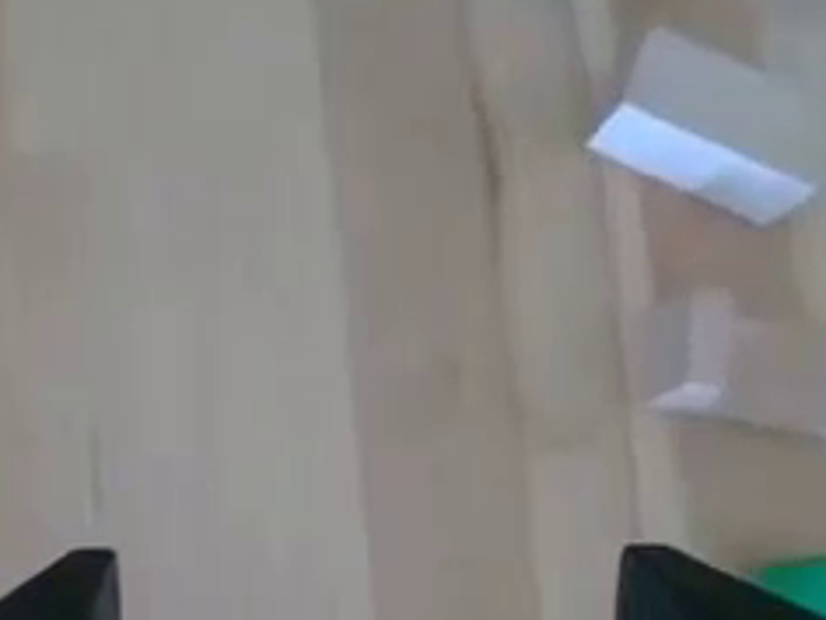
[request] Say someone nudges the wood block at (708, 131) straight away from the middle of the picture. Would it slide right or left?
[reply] Right.
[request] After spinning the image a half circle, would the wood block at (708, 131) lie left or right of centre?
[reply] Left.
